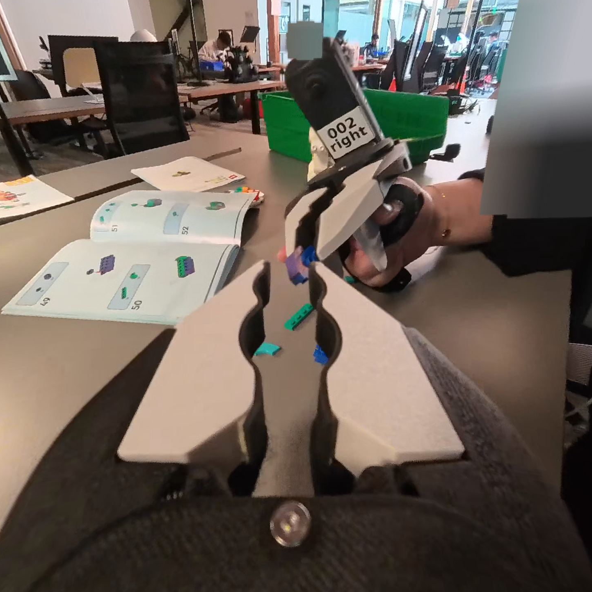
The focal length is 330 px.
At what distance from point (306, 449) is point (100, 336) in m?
0.176

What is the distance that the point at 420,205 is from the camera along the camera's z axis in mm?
216

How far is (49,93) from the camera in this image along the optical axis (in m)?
4.036

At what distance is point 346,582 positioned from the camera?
0.044 metres

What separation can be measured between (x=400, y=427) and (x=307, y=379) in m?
0.150

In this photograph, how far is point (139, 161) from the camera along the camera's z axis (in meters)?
0.635

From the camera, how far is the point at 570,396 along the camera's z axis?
227 millimetres

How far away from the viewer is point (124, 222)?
1.206 feet

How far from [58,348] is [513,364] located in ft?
1.046

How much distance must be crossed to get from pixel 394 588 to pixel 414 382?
0.139 ft

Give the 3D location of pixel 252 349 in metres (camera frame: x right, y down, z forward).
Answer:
(-0.014, 0.017, 0.105)

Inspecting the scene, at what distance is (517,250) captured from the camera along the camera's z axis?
1.037 feet

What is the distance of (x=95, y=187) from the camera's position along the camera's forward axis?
0.512 metres

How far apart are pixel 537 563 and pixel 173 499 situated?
0.059 meters

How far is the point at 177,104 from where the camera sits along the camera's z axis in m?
2.072

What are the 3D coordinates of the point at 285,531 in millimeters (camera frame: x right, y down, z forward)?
(-2, 36, 51)

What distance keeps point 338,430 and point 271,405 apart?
0.447 feet

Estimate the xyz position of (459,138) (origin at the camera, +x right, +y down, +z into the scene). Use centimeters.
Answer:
(43.7, -42.2, 89.1)
